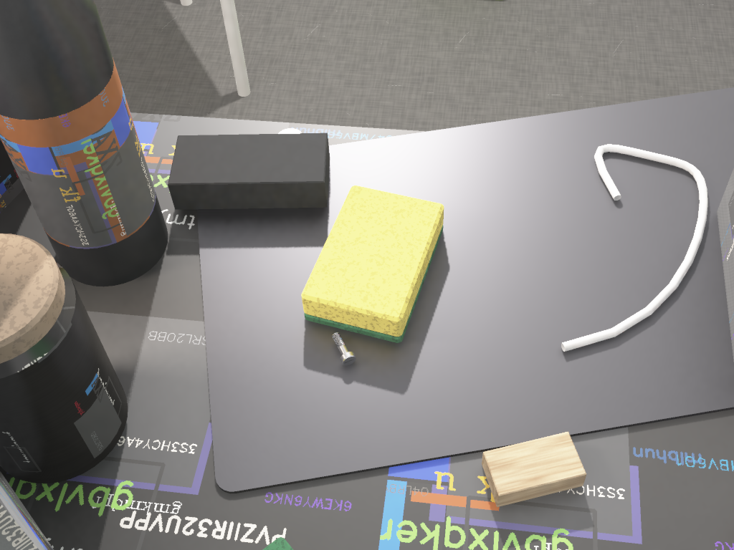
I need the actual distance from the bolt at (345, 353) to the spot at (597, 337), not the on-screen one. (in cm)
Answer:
around 15.6 cm
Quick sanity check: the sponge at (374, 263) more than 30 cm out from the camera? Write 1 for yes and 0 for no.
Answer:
1
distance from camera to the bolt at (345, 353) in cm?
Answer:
around 56.8 cm
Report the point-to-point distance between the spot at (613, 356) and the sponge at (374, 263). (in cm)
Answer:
around 15.9 cm
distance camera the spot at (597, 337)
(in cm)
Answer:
around 57.3 cm
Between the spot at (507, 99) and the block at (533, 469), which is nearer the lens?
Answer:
the block at (533, 469)
